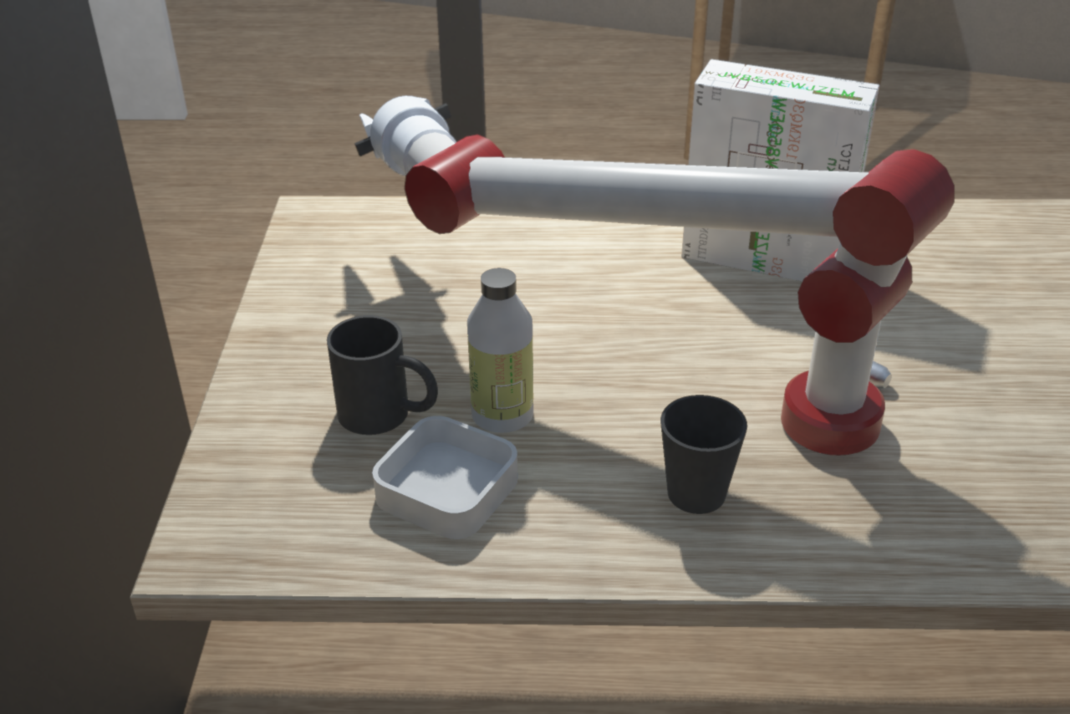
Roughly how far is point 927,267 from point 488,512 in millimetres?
586

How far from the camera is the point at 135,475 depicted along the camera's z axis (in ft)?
4.73

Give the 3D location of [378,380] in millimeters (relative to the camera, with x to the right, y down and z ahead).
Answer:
(-135, 21, 1046)

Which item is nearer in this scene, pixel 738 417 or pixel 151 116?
pixel 738 417

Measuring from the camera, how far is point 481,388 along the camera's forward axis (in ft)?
3.47

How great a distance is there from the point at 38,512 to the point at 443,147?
52.8 cm

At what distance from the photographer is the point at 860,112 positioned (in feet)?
3.73

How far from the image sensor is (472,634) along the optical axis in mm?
1737

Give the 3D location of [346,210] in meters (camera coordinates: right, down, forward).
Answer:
(-0.216, -0.168, 1.389)

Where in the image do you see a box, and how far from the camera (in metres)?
(775, 137), 1.184 metres

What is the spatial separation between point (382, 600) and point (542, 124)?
7.230ft

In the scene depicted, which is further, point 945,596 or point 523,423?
point 523,423

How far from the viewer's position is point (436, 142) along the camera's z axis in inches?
43.95

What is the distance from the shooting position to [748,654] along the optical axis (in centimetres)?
170.6

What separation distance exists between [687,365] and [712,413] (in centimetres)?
16.0

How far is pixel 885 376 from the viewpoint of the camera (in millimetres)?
1112

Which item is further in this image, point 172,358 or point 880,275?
point 172,358

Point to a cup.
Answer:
(695, 467)

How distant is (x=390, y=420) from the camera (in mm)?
1079
